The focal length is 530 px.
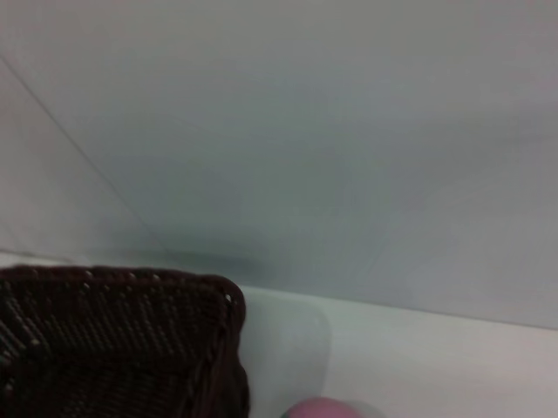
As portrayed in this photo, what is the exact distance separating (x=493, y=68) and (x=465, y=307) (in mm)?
202

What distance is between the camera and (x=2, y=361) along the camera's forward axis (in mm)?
474

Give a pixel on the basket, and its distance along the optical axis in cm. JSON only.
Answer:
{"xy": [114, 340], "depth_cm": 43.3}

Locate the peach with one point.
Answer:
[322, 407]

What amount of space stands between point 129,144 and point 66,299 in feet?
0.473

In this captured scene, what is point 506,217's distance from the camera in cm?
28.4

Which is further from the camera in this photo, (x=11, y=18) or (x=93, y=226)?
(x=93, y=226)

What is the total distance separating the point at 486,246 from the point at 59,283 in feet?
0.993

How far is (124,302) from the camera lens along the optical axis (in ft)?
1.297

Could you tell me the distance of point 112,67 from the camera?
0.978 feet

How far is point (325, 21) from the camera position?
8.94 inches

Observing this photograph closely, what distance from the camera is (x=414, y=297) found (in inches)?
15.10

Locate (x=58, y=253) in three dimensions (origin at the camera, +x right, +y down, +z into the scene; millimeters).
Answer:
(-240, 46, 565)

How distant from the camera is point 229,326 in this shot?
1.032 ft

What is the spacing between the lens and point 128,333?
42.3cm

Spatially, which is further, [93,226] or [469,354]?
[93,226]

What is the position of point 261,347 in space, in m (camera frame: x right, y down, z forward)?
(-0.019, 0.109, 0.420)

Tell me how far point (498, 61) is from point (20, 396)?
457mm
